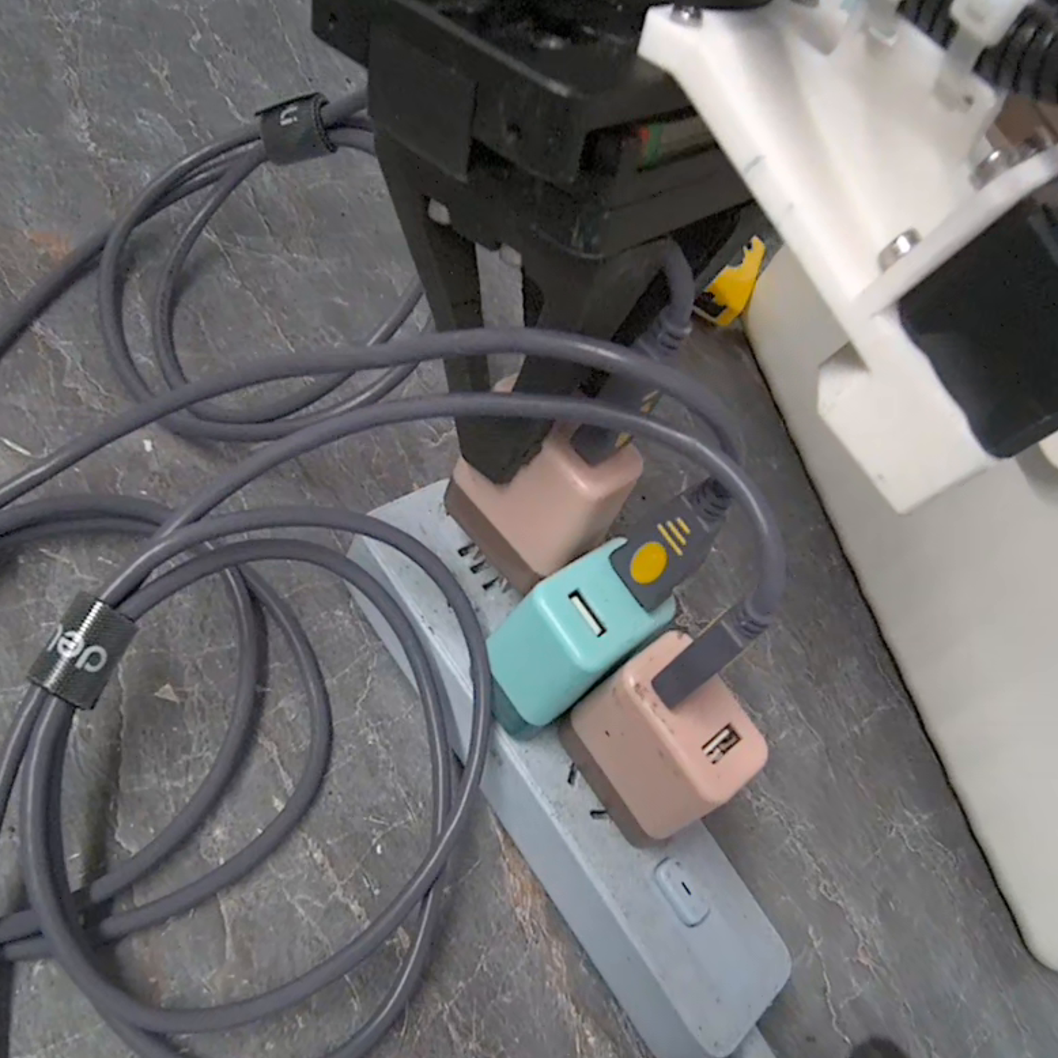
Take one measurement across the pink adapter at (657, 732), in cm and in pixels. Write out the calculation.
Real size ≈ 3.9 cm
Edges: (613, 676), (716, 809)
Size in the image = √((716 - 613)² + (809 - 676)²) = 168 px
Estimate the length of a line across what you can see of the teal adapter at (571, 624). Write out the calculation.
Real size ≈ 2.7 cm
Edges: (537, 584), (609, 670)
Size in the image = √((609 - 537)² + (670 - 584)²) = 112 px
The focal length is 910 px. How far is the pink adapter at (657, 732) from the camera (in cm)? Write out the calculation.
Depth = focal length × real size / size in the image = 910 × 3.9 / 168 = 21.1 cm
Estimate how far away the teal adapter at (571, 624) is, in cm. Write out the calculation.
Depth = focal length × real size / size in the image = 910 × 2.7 / 112 = 21.9 cm
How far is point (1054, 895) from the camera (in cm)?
33.1
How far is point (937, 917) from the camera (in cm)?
33.9
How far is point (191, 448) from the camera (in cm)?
28.6
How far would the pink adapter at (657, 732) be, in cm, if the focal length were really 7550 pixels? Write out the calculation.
Depth = focal length × real size / size in the image = 7550 × 3.9 / 168 = 175.3 cm
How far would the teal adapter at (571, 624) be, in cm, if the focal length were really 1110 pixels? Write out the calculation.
Depth = focal length × real size / size in the image = 1110 × 2.7 / 112 = 26.8 cm
